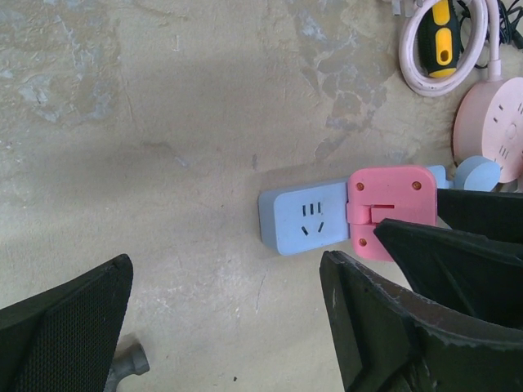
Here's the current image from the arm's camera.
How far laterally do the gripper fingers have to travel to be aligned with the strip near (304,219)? 0.046m right.
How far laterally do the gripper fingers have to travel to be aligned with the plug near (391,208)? 0.103m right.
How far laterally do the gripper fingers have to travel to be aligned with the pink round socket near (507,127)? 0.251m right.
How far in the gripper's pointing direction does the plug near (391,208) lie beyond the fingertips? 0.071m from the fingertips.
